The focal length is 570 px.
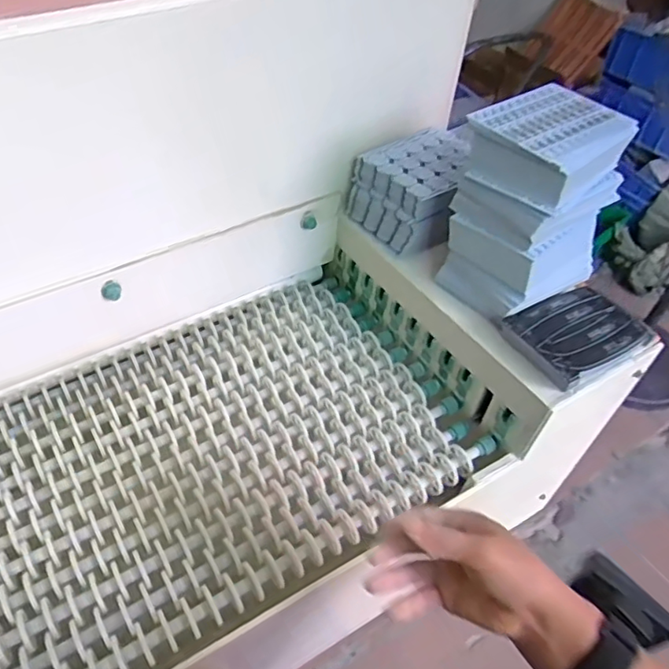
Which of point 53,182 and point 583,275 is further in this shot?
point 583,275

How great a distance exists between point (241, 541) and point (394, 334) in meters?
0.366

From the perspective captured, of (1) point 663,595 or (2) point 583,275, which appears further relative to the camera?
(1) point 663,595

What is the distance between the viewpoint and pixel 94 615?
1.745 feet

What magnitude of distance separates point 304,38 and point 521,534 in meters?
1.327

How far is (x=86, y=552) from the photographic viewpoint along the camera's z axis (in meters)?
0.575

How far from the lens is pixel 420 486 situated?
2.184ft

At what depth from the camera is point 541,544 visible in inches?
60.08

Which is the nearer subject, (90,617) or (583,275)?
(90,617)

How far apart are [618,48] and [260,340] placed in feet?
6.180

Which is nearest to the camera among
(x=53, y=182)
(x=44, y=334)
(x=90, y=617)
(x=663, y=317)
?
(x=90, y=617)

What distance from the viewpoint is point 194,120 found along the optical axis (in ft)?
2.254

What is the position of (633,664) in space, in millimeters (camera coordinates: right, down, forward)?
(196, 218, 384)

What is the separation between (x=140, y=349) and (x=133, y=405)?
10.2cm

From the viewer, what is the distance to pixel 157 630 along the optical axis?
53.1 centimetres

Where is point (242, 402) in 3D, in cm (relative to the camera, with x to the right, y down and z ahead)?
(-12.0, 8.8, 72.9)

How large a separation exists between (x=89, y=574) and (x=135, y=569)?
0.047 m

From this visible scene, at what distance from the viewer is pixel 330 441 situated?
0.696 meters

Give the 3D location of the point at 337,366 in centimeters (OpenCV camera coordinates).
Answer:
(0.2, 4.4, 78.1)

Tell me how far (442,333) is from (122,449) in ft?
1.378

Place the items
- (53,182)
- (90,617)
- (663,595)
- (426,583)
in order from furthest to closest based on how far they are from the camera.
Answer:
(663,595) > (53,182) > (90,617) > (426,583)

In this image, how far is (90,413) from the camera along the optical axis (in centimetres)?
69.6

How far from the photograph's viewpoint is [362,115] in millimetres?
767
